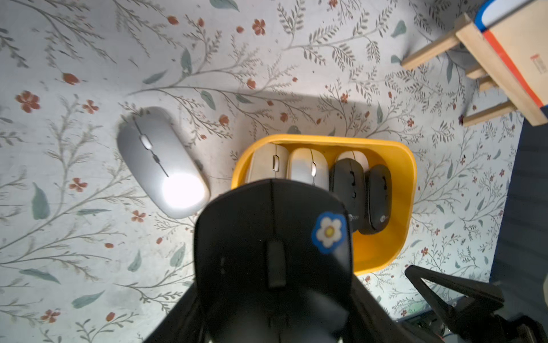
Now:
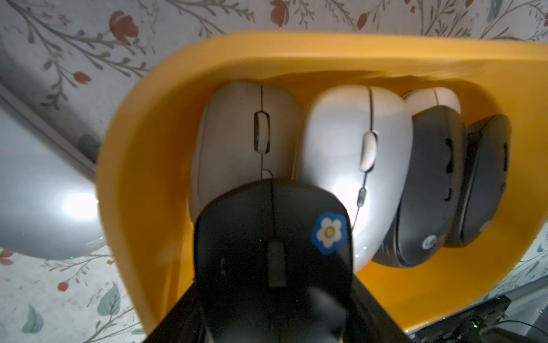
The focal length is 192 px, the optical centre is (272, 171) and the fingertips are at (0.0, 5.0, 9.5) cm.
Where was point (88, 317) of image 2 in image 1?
[164, 266]
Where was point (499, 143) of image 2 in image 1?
[379, 175]
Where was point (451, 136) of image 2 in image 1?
[353, 170]
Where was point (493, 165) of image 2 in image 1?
[378, 186]
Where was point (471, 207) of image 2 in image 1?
[371, 205]
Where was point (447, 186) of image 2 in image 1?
[353, 191]
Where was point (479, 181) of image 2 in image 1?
[372, 192]
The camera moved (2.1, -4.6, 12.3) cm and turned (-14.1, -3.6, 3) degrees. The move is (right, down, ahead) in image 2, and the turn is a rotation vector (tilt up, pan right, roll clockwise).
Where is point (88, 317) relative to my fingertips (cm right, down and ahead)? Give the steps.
Match in image 1: (164, 266)
Lens distortion: small
With the camera's turn undone = (164, 266) rotated by (14.1, 3.6, -3) degrees = (191, 215)
Parallax in x = 191 − 88 = 103 px
Pixels from centre = 191 − 272 = -81 px
Depth = (focal length × move right − pixels from centre × move ahead) ÷ parallax = (192 × 2.1 − (-81) × 12.3) ÷ 103 = (403.2 − (-996.3)) ÷ 103 = 1399.5 ÷ 103 = 13.6 cm
Right of the camera ≈ -13.1 cm
Down from the camera ≈ 9.8 cm
From the fingertips = (right, down, depth) − fingertips = (-13.1, 9.8, 13.6) − (0.0, 5.0, 9.5) = (-13.1, 4.8, 4.1) cm
Between the fingers? no
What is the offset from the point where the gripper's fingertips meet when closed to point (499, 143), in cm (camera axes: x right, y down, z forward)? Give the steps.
Match in image 1: (379, 175)
Lens distortion: small
With the camera's turn undone = (379, 175) rotated by (14.1, 3.6, -3) degrees = (398, 120)
Parallax in x = 398 − 499 = -101 px
Pixels from centre = 398 − 272 = 126 px
Depth = (focal length × move right − pixels from centre × move ahead) ÷ parallax = (192 × 2.1 − 126 × 12.3) ÷ (-101) = (403.2 − 1549.8) ÷ (-101) = -1146.6 ÷ (-101) = 11.4 cm
Right of the camera = (x − centre x) × depth ÷ focal length = (499 − 272) × 11.4 ÷ 192 = 13.5 cm
Down from the camera = (y − centre y) × depth ÷ focal length = (143 − 171) × 11.4 ÷ 192 = -1.7 cm
From the fingertips = (right, down, depth) − fingertips = (13.5, -1.7, 11.4) − (0.0, 5.0, 9.5) = (13.5, -6.7, 1.9) cm
Between the fingers? no
